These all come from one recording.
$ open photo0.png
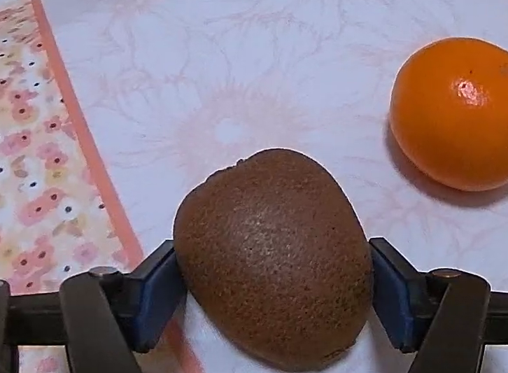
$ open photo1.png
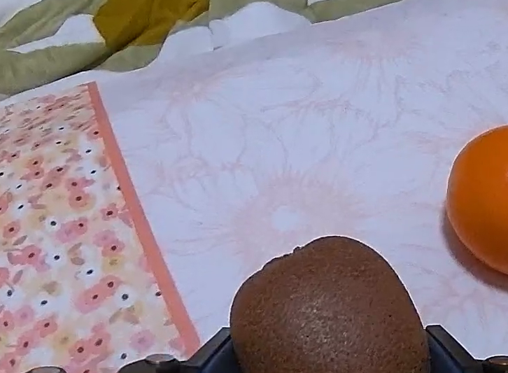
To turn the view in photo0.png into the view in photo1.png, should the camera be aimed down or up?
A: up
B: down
A

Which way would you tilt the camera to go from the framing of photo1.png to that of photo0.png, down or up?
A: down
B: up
A

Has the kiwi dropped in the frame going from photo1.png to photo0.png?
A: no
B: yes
A

